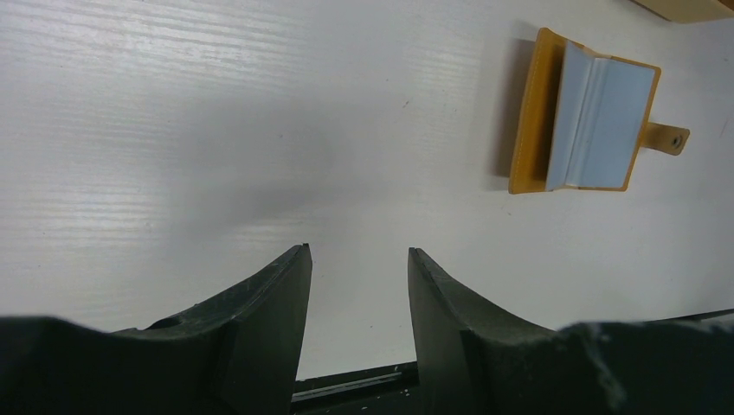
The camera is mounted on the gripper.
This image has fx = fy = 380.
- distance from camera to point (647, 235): 36.4cm.
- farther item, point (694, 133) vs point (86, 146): Point (694, 133).
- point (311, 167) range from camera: 22.1cm.
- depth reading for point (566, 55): 22.7cm.
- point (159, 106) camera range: 18.5cm.
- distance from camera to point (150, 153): 18.9cm.
